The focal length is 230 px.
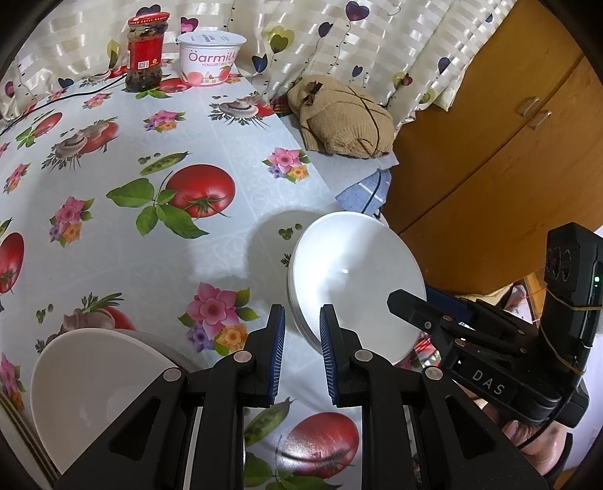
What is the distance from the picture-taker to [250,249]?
0.191 m

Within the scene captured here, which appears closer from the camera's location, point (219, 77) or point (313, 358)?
point (313, 358)

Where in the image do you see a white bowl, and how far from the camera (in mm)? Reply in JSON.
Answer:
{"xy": [354, 279], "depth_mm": 185}

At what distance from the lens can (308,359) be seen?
16.8 centimetres

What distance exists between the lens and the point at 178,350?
0.137 meters

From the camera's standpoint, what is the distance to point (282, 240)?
0.206 metres

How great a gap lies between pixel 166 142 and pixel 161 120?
5.3cm

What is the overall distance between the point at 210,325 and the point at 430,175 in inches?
33.34

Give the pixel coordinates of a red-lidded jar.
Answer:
(145, 52)

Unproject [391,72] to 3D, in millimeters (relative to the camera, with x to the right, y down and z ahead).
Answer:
(287, -570, 522)

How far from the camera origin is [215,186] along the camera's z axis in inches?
8.09

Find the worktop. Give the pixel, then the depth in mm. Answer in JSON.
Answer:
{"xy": [225, 158], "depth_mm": 225}

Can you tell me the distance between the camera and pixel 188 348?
0.140 m

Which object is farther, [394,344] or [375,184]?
[375,184]

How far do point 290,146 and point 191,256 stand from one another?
0.177m

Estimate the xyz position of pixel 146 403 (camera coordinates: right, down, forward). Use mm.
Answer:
(-48, 47, 49)

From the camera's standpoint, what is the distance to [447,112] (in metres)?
0.561

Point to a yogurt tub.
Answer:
[211, 56]

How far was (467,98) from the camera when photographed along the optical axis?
0.476 metres

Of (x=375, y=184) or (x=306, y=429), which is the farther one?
(x=375, y=184)

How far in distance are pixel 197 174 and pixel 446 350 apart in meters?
0.245

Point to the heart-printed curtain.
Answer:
(339,34)
